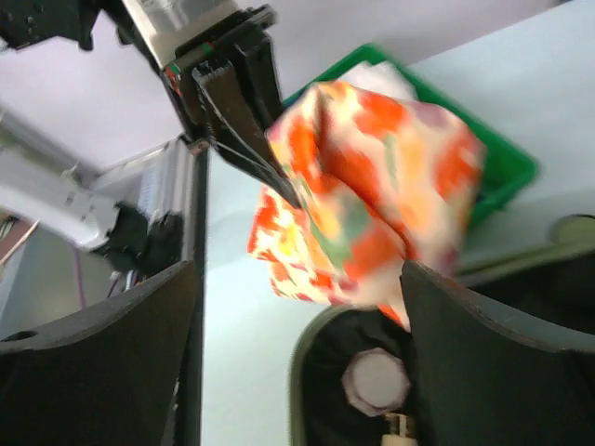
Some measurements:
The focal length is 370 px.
Q: Calculate the distance from the surface at (323,153) to the surface at (517,334). (in centimeters) No need to be exact. Just the number.
A: 16
Q: Which sits in front relative to the camera, the surface at (517,334) or the surface at (233,143)?
A: surface at (517,334)
Q: Say whether the surface at (29,283) sits closer to the lens than the surface at (323,153) does. Answer yes or no.
A: No.
